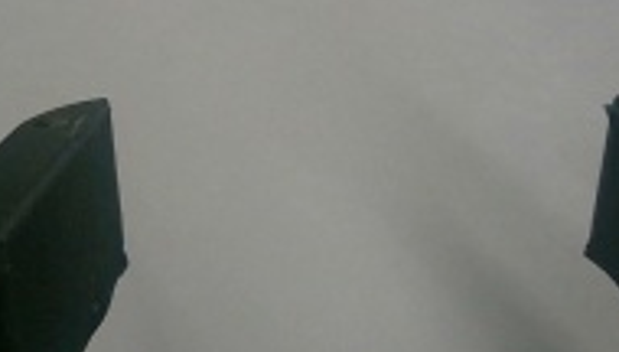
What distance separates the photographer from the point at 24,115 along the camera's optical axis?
0.728 feet

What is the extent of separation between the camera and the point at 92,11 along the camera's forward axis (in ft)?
0.763

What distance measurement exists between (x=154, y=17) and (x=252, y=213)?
0.262 ft

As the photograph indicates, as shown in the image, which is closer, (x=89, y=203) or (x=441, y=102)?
(x=89, y=203)

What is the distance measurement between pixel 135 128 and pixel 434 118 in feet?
0.285

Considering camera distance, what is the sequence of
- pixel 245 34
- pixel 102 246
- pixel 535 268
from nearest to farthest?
pixel 102 246, pixel 535 268, pixel 245 34

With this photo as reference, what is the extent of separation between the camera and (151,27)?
221 millimetres

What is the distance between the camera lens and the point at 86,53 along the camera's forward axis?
225 millimetres

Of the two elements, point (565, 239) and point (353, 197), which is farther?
point (353, 197)

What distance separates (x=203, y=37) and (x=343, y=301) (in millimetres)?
94

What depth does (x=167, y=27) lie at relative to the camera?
8.60 inches

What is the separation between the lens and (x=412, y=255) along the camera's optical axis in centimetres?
16.3

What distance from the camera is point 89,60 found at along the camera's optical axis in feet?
0.733

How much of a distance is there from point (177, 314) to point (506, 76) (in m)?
0.100

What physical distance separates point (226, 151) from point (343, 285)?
0.168 feet

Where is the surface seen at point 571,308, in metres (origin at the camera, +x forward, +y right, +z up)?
(0.147, 0.054, -0.027)

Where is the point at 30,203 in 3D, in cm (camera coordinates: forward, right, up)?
(7.5, -3.0, -0.3)

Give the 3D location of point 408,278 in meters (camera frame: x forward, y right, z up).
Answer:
(0.161, 0.022, -0.023)

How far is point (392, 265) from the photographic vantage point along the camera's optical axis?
163mm

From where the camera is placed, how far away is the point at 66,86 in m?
0.222

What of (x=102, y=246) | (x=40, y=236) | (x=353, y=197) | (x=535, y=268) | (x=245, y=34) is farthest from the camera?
(x=245, y=34)

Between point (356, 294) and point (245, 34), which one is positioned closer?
point (356, 294)

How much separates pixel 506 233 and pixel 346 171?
42 mm
